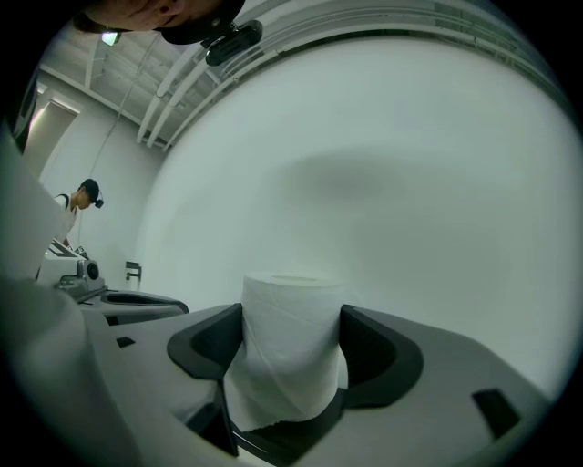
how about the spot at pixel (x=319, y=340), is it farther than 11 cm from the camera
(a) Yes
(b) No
b
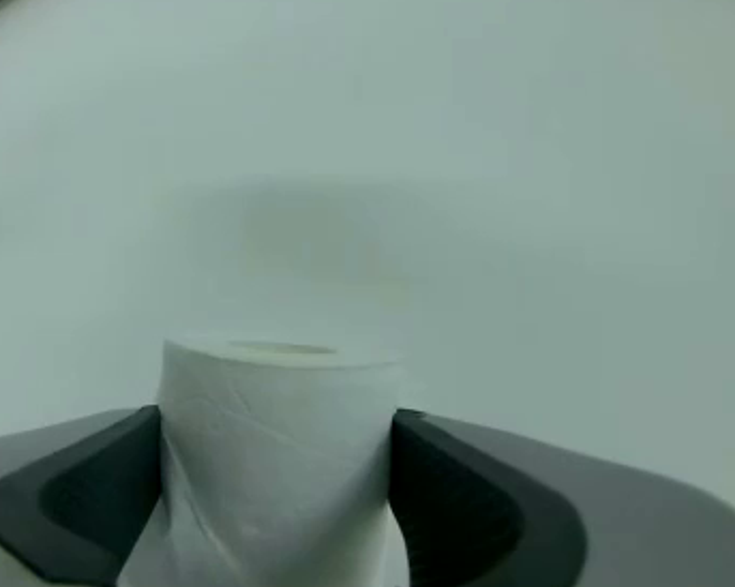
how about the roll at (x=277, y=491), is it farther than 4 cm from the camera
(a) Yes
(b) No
a
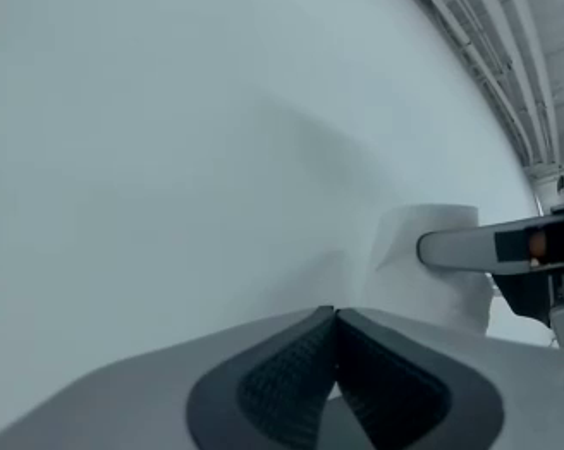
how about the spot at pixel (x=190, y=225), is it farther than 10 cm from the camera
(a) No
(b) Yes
b
